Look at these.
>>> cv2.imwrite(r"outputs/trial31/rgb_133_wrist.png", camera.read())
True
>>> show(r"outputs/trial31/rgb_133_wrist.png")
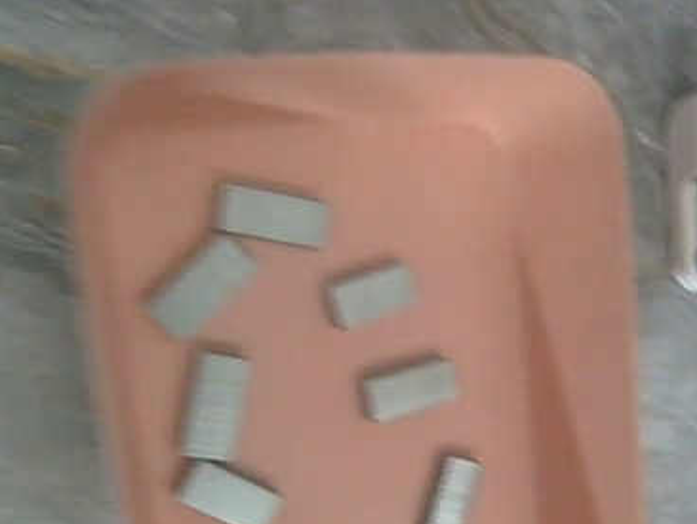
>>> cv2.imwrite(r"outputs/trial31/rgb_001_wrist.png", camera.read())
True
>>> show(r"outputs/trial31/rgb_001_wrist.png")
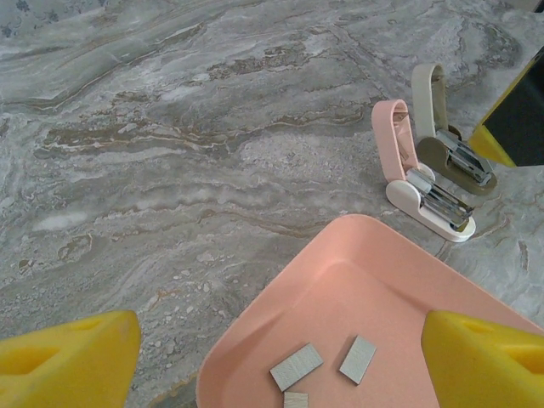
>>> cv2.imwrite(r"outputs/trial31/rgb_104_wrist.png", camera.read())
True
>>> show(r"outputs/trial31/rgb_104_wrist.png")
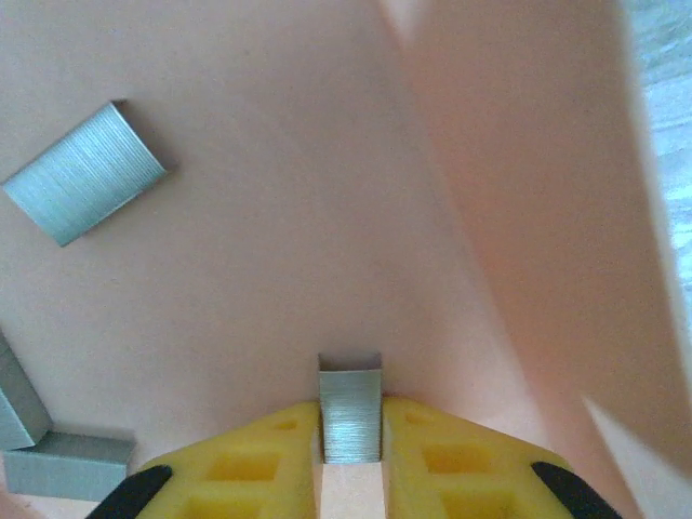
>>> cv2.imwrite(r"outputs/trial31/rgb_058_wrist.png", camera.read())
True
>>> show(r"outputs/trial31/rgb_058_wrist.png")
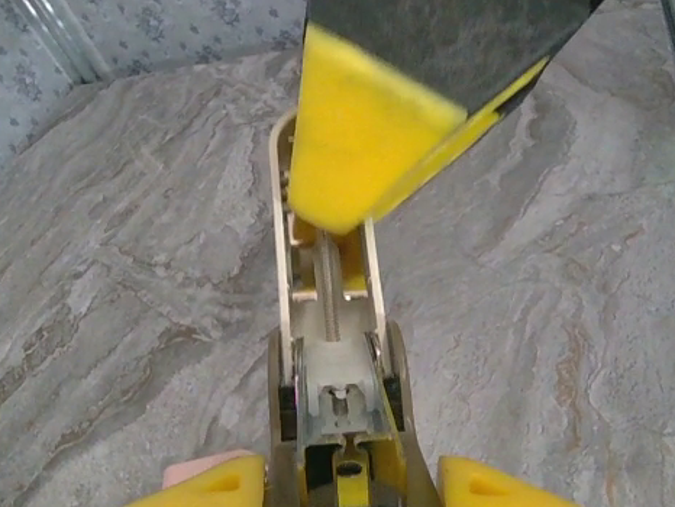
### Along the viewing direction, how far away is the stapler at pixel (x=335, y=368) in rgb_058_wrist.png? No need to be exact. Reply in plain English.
It's about 0.11 m away.

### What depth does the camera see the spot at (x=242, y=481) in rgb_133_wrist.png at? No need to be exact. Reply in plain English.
The camera is 0.20 m from the spot at (x=242, y=481) in rgb_133_wrist.png.

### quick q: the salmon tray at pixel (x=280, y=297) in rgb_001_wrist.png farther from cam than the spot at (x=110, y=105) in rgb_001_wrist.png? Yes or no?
No.

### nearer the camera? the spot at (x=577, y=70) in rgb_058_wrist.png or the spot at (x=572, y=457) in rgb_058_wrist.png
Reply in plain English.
That would be the spot at (x=572, y=457) in rgb_058_wrist.png.

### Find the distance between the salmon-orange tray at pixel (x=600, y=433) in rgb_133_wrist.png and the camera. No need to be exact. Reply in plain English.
It's about 0.20 m away.

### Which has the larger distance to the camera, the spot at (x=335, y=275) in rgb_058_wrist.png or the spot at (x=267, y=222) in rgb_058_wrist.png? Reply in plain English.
The spot at (x=267, y=222) in rgb_058_wrist.png sits farther back.

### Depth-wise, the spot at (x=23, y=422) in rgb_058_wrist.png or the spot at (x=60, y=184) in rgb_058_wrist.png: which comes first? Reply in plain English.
That's the spot at (x=23, y=422) in rgb_058_wrist.png.

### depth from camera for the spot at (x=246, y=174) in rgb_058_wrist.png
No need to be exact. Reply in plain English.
About 0.53 m from the camera.

